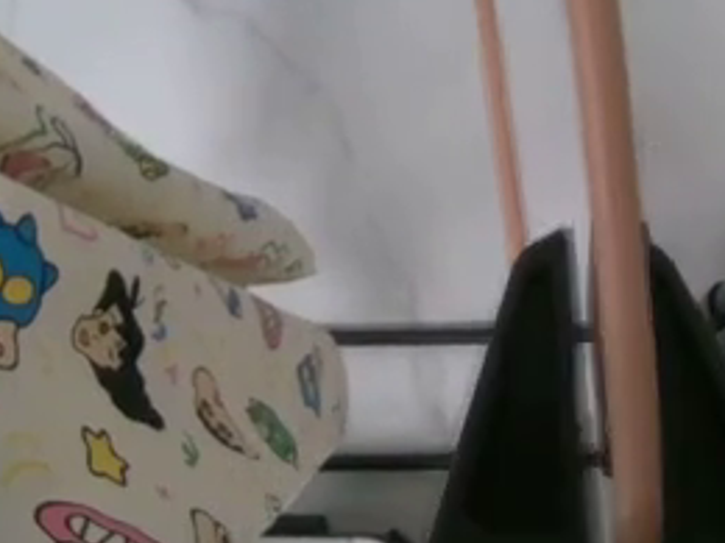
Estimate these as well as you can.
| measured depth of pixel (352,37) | 1130 mm |
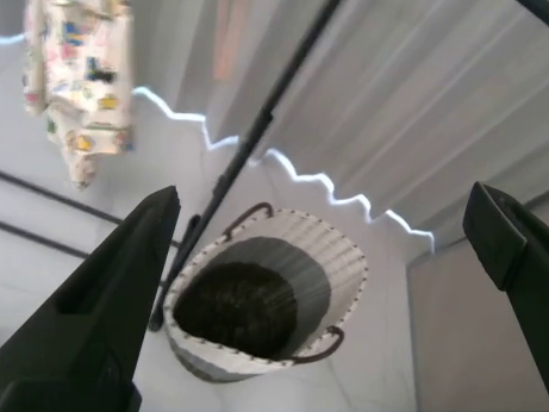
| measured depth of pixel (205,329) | 1184 mm |
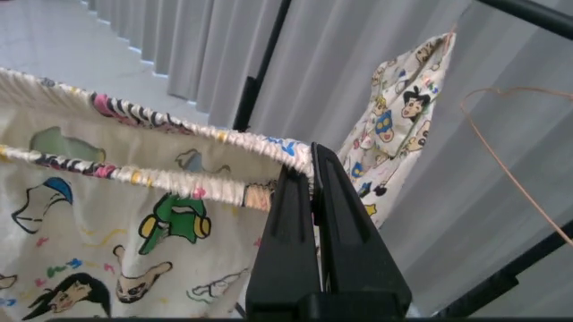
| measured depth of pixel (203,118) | 1832 mm |
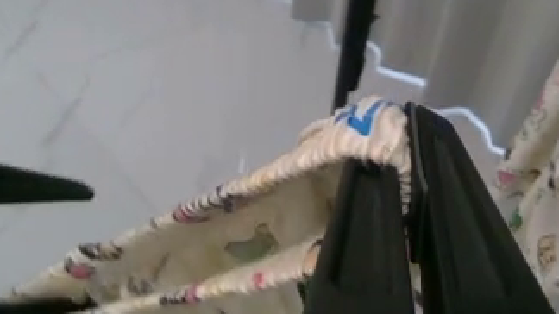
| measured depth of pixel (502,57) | 1316 mm |
